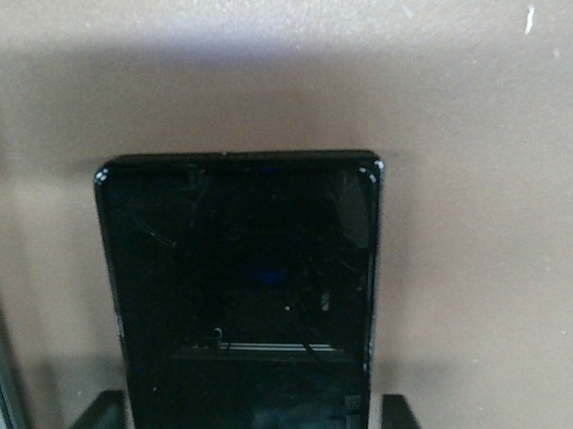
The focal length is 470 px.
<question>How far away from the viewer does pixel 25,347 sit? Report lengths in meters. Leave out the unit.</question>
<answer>0.14</answer>
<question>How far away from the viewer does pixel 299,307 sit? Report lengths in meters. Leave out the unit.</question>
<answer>0.12</answer>
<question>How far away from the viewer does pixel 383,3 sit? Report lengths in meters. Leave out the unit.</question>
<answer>0.11</answer>
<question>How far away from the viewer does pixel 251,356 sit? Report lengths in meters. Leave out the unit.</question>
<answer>0.13</answer>
